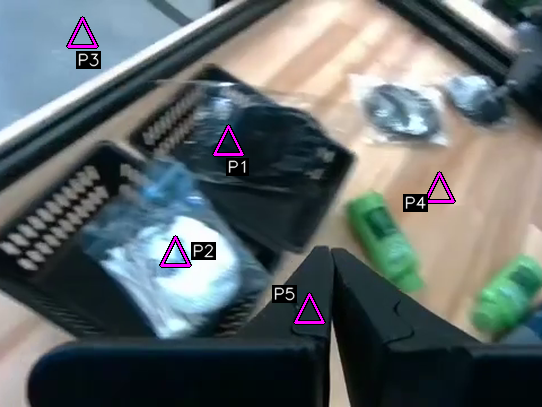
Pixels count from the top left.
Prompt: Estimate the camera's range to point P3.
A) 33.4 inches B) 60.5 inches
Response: B)

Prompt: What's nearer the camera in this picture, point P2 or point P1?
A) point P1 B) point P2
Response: B)

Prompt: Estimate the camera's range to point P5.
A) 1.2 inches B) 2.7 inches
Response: B)

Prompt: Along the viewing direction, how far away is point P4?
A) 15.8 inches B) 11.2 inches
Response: A)

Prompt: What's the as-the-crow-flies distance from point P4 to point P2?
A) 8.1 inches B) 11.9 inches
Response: B)

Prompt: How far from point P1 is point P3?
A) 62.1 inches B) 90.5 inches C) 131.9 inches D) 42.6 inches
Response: A)

